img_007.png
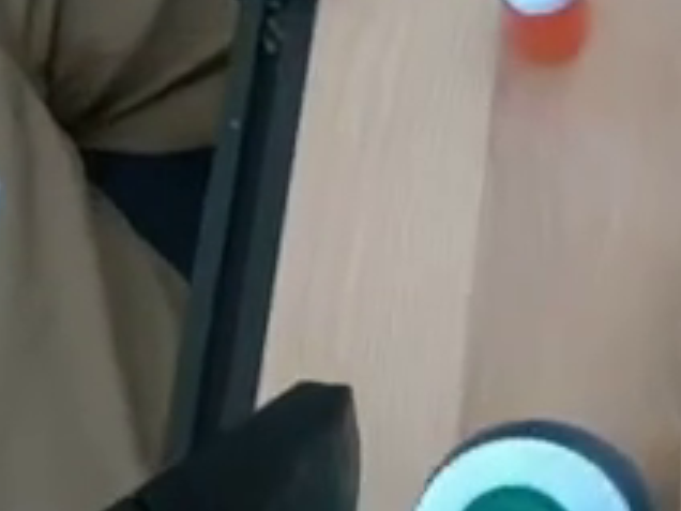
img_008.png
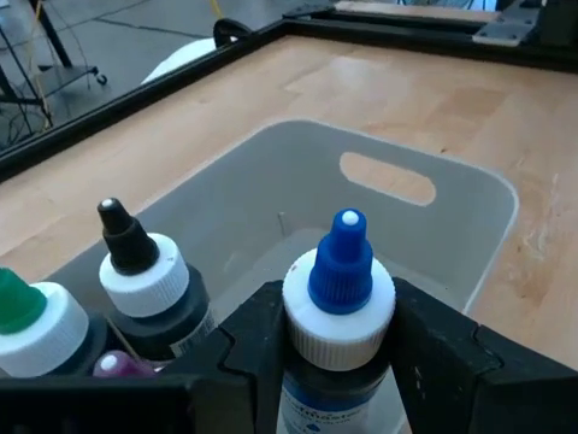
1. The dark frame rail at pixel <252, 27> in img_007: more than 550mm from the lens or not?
No
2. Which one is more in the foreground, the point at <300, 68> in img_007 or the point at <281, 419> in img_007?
The point at <281, 419> in img_007
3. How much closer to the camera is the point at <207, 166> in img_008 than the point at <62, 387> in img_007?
260mm
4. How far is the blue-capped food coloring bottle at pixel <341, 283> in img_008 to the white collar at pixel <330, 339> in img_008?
13mm
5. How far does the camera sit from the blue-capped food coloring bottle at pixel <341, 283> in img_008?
83mm
